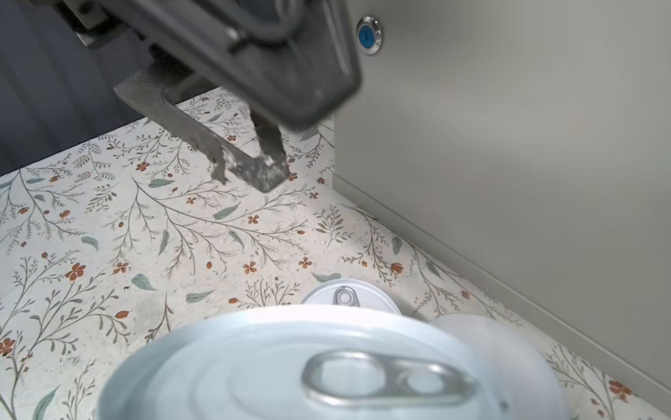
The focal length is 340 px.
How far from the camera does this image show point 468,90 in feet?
0.768

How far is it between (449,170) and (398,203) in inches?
2.88

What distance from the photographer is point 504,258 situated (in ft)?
0.924

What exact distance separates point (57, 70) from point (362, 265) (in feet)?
1.686

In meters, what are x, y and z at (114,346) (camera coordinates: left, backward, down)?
(0.186, -0.274, 0.107)

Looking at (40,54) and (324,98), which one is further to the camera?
(40,54)

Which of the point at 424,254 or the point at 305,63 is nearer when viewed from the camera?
the point at 305,63

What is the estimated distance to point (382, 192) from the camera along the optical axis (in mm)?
349

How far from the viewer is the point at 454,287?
31.7cm

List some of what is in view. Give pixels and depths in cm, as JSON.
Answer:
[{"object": "round lock", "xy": [368, 35], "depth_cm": 26.5}]

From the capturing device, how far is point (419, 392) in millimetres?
70

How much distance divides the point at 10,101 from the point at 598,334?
709 millimetres

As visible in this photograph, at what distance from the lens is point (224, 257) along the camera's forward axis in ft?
1.113

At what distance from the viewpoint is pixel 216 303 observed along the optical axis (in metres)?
0.303

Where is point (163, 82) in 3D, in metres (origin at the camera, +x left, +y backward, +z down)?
(0.075, -0.142, -0.052)

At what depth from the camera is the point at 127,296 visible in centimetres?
30.8

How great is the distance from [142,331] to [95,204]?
0.196m

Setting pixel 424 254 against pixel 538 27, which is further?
pixel 424 254
